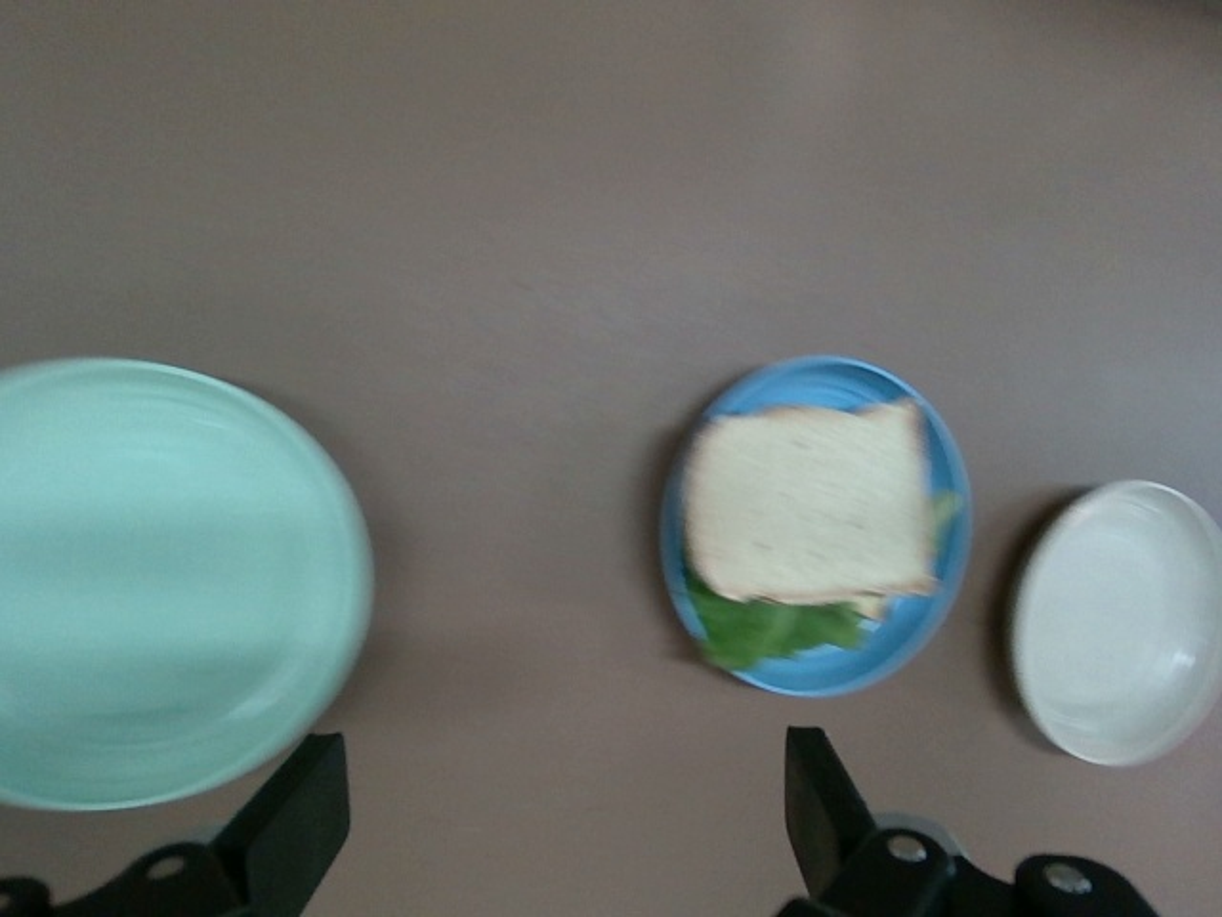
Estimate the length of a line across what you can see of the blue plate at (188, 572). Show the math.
True size ≈ 19.6 cm
Edges: (186, 371), (186, 795)
Apparent size = 795 − 371 = 424 px
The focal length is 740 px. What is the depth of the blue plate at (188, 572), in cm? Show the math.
Distance from the camera = focal length × true size / apparent size = 740 × 19.6 / 424 = 34.2 cm
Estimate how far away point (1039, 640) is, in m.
0.517
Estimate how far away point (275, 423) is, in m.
0.343
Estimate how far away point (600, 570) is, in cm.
42.0
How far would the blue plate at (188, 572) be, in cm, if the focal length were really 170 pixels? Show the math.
Distance from the camera = focal length × true size / apparent size = 170 × 19.6 / 424 = 7.9 cm
